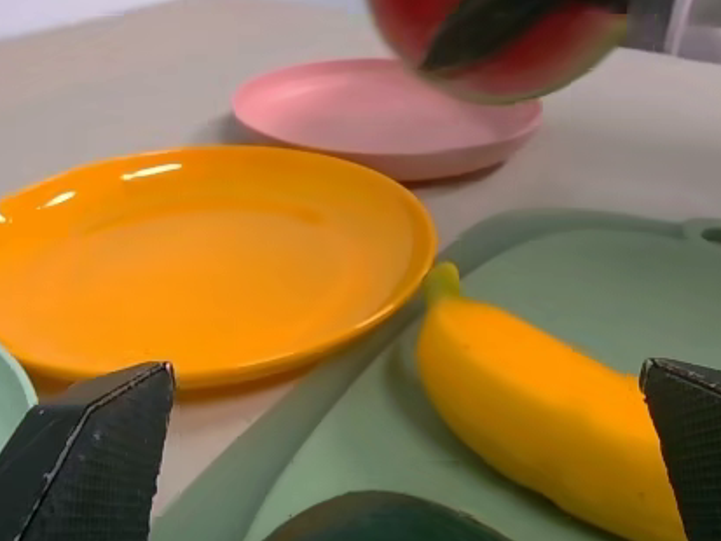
Query: In this picture, how far from the camera is the point at 93,294, in centimeters?
Result: 28.4 cm.
Query: Please determine whether the point at 709,377 is closer to the camera than the point at 318,459. Reply YES or NO.
Result: YES.
Query: How far away does the point at 678,302 sit from the point where this was shot, in centimeters?
Result: 28.1 cm.
Query: Could you work out the distance between the point at 93,294 and the point at 402,379, in centimeters?
Result: 13.9 cm.
Query: What depth does the camera see the point at 112,185 at, in centimeters?
Result: 35.0 cm.
Query: Say which is nearer to the lens: the point at 402,379 or the point at 86,438.
Result: The point at 86,438.
Query: Say how far the point at 112,185 is from the point at 678,302. (in centimeters)
Result: 27.0 cm.
